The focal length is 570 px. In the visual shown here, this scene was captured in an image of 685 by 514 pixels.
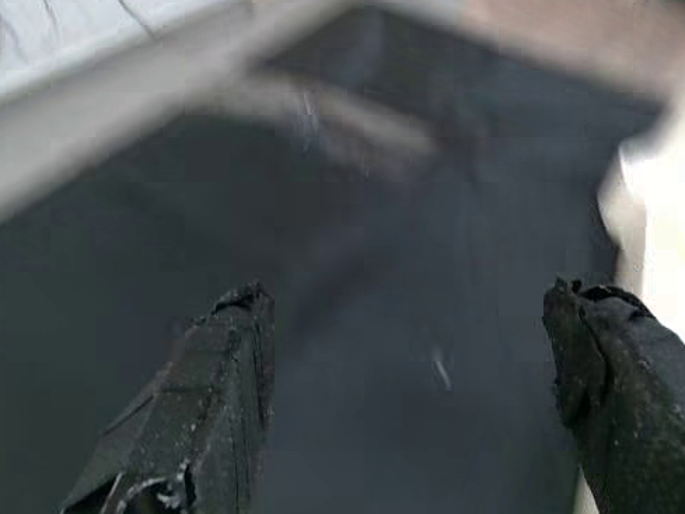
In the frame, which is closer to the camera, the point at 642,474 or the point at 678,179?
the point at 642,474

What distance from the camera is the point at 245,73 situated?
1.304 ft

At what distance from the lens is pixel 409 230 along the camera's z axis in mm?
308

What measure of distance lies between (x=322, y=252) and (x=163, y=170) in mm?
101

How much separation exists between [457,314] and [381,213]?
0.074m

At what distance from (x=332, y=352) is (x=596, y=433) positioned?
17.0 cm

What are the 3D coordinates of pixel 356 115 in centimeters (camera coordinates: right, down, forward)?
(1.0, -9.6, 38.2)

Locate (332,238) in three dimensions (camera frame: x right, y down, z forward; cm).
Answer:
(-0.5, -1.0, 29.3)

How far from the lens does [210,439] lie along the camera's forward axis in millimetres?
66

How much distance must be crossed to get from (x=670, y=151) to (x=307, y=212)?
0.617 feet

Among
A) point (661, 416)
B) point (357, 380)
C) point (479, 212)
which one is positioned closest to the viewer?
point (661, 416)

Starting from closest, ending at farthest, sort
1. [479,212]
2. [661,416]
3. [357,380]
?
[661,416] → [357,380] → [479,212]

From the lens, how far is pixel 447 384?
243 millimetres

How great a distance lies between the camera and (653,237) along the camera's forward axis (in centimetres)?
28.4

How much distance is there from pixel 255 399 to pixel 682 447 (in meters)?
0.057

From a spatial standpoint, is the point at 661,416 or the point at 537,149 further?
the point at 537,149

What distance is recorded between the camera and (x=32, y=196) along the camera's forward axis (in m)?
0.281

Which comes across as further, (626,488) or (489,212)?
(489,212)

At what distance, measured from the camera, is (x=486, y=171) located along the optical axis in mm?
361

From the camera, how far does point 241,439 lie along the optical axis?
78 mm

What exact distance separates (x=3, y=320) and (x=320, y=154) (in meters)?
0.186

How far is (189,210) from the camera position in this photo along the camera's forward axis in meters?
0.291

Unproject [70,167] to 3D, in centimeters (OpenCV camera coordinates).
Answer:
(-14.1, -4.7, 30.0)
